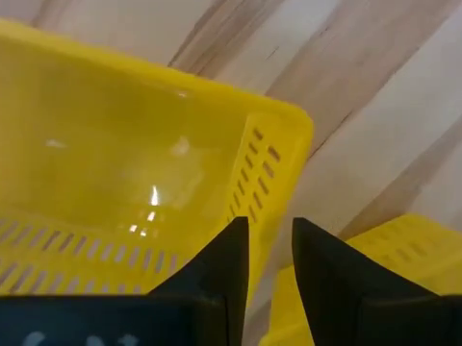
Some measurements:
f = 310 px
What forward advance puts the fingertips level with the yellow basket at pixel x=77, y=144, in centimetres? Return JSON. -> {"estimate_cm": 6.3}
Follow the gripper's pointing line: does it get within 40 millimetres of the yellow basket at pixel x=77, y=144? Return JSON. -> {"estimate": false}
